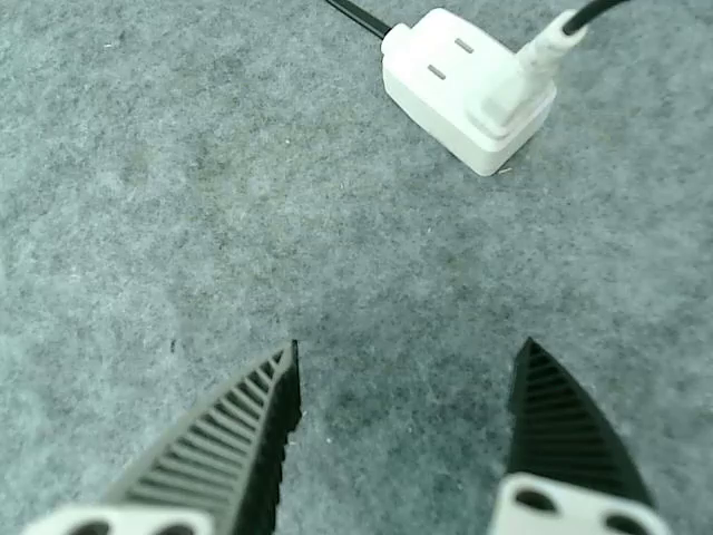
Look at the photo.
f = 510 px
Now find how far the point at (710, 180) is from the point at (292, 45). Give it in centimetres. Just the number.
11.7
distance camera the point at (400, 341)
Give it in centimetres. Just the number.
13.2
How far into the scene is the point at (710, 180), counting from the camera in centimetres? Just the number.
12.9
Can you tell how far the point at (292, 45) is from the camera in centimetres? Just the number.
14.6
Next, the distance between the point at (66, 372) and the point at (400, 341). Give it in centimetres. Just the number.
9.2
depth from camera for the point at (66, 372)
Give it in centimetres. Just the number.
14.1
Tell me the distance from the viewpoint to the point at (626, 281). Give it in centimetres. Just the number.
12.8
